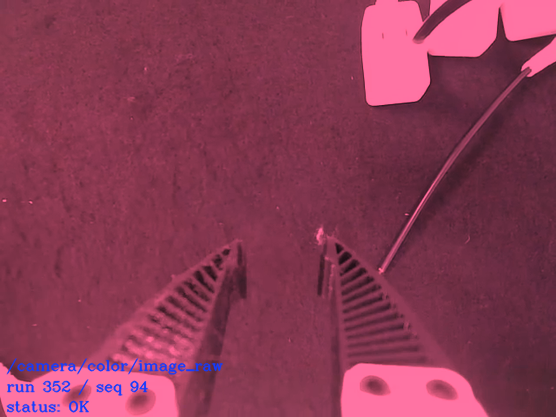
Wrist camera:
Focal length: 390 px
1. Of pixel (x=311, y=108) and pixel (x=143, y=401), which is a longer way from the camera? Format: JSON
{"result": "pixel (x=311, y=108)"}
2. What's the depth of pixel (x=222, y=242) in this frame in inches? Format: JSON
{"result_in": 8.8}
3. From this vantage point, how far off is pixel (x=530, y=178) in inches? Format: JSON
{"result_in": 8.0}
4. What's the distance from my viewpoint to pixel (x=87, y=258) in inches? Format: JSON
{"result_in": 9.2}
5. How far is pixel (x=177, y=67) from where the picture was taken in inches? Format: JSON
{"result_in": 9.4}
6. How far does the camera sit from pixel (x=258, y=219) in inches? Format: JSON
{"result_in": 8.7}
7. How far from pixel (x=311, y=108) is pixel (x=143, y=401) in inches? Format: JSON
{"result_in": 7.1}
